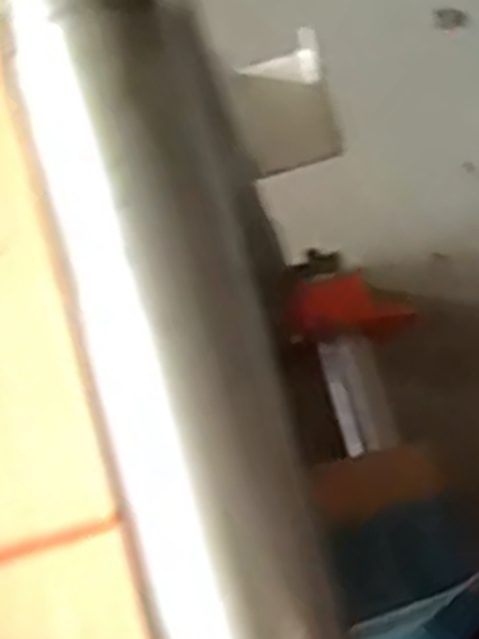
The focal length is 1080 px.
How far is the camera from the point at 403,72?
1343mm

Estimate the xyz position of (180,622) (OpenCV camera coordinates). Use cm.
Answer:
(-1.9, 9.9, 35.4)

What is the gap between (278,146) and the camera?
0.72 meters

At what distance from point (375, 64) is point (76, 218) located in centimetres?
101.7

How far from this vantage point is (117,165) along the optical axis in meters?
0.38

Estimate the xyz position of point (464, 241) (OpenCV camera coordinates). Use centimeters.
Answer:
(27.6, -9.5, 130.6)

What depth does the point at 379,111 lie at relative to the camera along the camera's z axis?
4.373 ft

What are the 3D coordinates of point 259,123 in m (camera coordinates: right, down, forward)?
(0.014, -0.131, 0.724)

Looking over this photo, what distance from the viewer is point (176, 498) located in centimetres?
36.1

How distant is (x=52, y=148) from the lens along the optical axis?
0.40m

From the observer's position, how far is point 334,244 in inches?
51.17

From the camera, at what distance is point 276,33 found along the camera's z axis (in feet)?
4.43

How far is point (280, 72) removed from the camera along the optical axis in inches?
28.65
